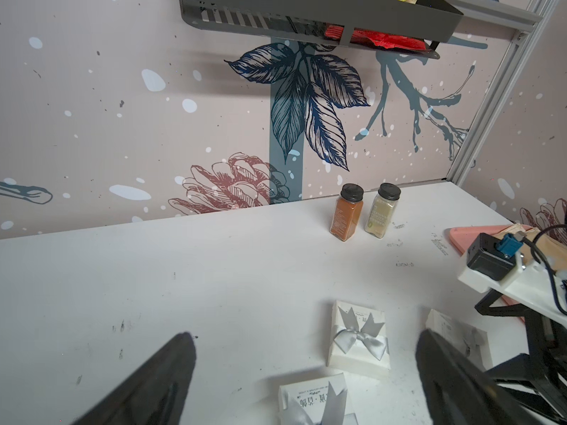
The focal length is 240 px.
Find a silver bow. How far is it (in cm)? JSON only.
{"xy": [350, 334], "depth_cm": 30.5}
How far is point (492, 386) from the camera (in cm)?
6.6
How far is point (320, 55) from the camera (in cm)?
47.8
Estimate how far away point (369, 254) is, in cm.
48.3
